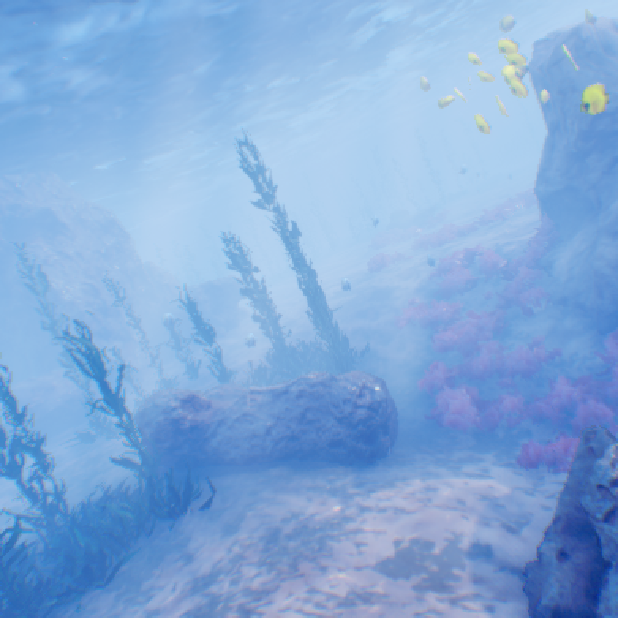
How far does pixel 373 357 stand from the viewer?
1872 cm

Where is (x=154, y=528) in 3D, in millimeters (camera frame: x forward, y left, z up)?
(10848, 3019, -4234)

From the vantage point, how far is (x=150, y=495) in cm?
1108

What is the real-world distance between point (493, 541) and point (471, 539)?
305 mm

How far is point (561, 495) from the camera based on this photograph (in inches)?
257

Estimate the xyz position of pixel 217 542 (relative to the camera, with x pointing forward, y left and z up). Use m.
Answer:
(9.22, 1.51, -3.85)

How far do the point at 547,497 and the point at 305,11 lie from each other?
20707 millimetres

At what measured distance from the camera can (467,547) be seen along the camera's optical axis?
24.5 ft

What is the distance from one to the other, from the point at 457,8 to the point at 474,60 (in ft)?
81.9

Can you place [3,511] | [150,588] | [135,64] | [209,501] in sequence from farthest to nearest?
[135,64]
[3,511]
[209,501]
[150,588]

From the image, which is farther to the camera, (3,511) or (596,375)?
(3,511)

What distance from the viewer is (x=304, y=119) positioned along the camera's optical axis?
1747 inches

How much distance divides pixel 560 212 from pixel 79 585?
1695cm

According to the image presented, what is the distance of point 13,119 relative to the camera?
66.2ft

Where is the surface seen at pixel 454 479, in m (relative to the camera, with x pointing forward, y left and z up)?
(9.96, -2.79, -3.15)

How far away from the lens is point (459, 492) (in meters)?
9.22

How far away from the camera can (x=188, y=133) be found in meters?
33.1

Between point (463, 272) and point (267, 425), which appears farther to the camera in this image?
point (463, 272)

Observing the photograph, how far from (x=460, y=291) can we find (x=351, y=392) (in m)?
9.65

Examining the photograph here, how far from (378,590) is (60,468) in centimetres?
1488

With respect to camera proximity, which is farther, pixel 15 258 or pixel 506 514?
pixel 15 258

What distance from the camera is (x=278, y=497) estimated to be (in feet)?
33.5

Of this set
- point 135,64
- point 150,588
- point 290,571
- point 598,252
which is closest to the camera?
point 290,571
